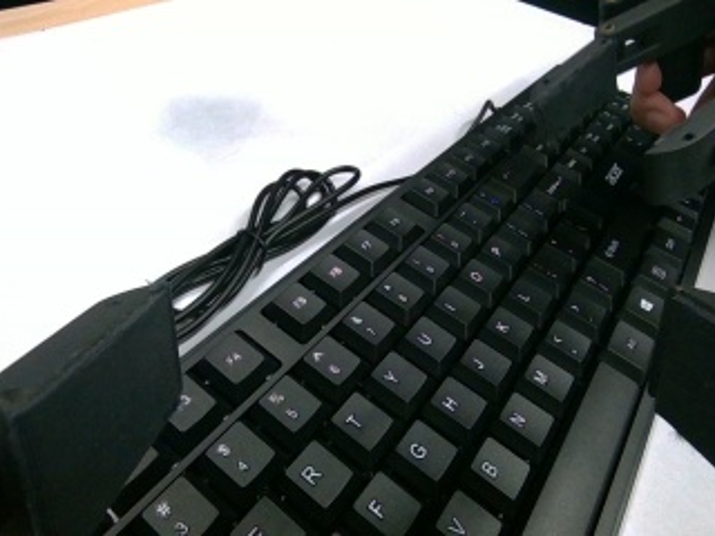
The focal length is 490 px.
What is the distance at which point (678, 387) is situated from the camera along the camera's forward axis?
0.246 feet

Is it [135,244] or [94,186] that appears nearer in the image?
[135,244]

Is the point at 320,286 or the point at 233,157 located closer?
the point at 320,286

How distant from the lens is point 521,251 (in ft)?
0.655

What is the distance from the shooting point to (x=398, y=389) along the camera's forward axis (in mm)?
147

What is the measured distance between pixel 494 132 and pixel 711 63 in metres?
0.099

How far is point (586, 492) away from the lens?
0.135m

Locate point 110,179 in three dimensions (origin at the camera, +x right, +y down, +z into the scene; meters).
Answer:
(-0.116, -0.042, 0.231)

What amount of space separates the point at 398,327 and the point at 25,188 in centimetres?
18.1

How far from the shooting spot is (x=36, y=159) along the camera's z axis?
0.771 ft

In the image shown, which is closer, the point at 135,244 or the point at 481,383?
the point at 481,383

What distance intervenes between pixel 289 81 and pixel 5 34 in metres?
0.186

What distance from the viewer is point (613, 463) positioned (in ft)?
0.471

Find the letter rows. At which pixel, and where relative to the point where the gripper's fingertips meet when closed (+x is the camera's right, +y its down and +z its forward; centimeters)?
(423, 369), offset (0.9, 2.6, 4.4)

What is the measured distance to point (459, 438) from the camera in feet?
0.469

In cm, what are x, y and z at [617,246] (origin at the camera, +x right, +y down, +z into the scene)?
(11.5, -0.9, 21.0)

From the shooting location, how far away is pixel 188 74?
30.9 cm

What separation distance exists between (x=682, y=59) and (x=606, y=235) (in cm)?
8.2
